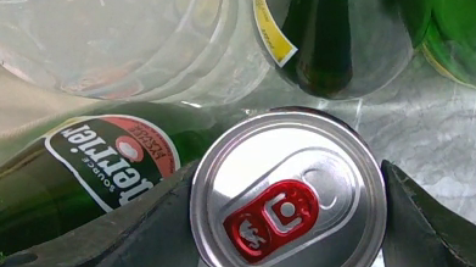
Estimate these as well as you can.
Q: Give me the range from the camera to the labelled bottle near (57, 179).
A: 11.8 cm
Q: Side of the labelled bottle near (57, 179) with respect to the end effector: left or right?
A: left
